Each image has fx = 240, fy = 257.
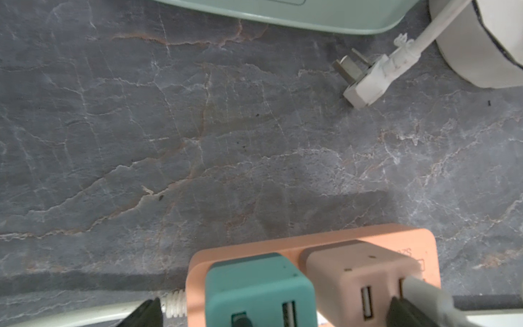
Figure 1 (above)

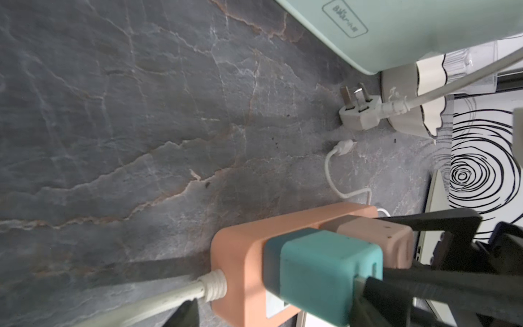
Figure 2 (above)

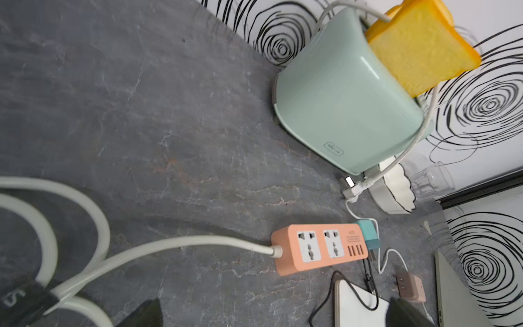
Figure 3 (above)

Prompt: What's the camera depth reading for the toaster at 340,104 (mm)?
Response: Depth: 333 mm.

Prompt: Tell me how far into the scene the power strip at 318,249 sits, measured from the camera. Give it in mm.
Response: 290 mm from the camera.

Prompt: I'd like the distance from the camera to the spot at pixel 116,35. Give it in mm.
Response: Around 284 mm.

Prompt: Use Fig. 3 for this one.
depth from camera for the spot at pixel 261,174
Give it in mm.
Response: Roughly 331 mm from the viewpoint.

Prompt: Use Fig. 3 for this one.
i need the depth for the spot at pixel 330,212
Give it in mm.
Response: Close to 389 mm.

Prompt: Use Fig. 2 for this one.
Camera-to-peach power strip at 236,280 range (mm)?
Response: It's about 117 mm away.

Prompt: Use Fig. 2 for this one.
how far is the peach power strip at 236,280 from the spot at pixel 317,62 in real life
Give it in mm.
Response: Roughly 171 mm in a straight line.

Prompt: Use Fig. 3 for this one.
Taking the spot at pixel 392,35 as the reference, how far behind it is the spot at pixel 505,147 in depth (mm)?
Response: Around 358 mm deeper.

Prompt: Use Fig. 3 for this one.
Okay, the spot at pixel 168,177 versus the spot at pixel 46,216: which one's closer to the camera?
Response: The nearer one is the spot at pixel 46,216.

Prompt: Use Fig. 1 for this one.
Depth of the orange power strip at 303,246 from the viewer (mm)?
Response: The depth is 135 mm.

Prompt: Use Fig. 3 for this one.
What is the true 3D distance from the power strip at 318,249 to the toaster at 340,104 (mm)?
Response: Estimated: 185 mm.

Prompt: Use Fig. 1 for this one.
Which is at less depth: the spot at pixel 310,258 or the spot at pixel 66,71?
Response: Going with the spot at pixel 310,258.

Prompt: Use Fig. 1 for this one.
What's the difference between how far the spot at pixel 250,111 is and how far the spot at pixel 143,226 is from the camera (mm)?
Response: 23 mm.

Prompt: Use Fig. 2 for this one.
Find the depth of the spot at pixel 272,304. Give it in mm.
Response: 126 mm from the camera.

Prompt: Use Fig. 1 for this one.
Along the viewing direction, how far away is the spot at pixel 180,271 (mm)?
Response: Estimated at 149 mm.

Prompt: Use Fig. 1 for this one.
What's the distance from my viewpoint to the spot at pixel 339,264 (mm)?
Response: I'd say 101 mm.

